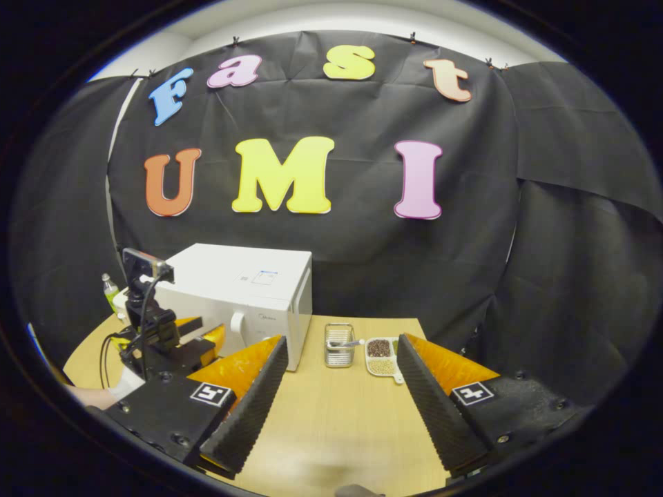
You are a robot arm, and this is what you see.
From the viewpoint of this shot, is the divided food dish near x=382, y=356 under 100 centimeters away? Yep
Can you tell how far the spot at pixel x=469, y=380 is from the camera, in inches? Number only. 2.8
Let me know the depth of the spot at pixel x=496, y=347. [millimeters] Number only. 688
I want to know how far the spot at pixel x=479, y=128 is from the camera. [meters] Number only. 0.593
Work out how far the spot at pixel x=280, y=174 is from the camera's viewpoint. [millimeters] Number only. 730
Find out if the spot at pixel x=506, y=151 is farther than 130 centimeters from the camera Nope
